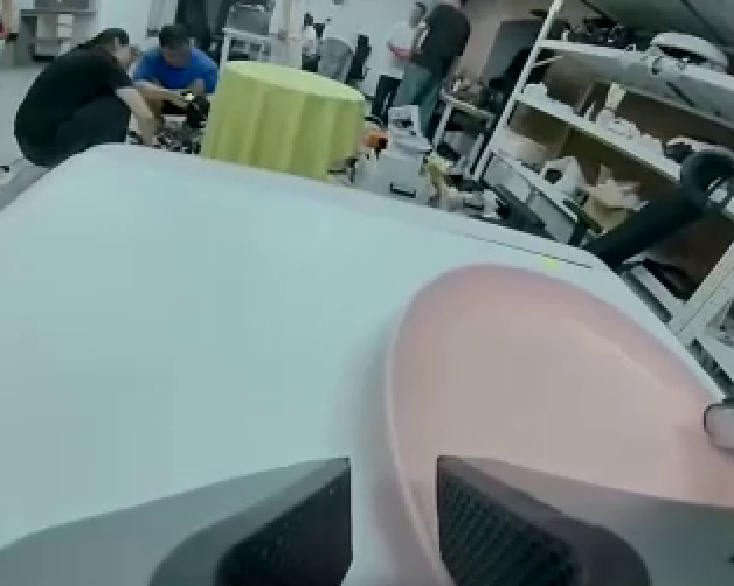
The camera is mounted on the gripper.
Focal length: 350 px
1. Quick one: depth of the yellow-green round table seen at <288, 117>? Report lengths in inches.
Estimated at 46.6 in.
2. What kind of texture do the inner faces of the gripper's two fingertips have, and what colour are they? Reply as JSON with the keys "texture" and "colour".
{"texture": "fine grid-like bumps", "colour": "black"}
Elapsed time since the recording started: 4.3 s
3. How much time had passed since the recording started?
4.3 seconds
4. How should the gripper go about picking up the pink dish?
Close the fingers gently on either side of its rim and lift it while keeping it level.
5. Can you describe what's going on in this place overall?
It looks like a busy workshop, seen from just above a white tabletop where a gripper is poised at the edge of a pink dish. Behind it, two people crouch near the floor beside something draped in yellow-green cloth, and others stand further back. Cluttered white shelves fill the right side.
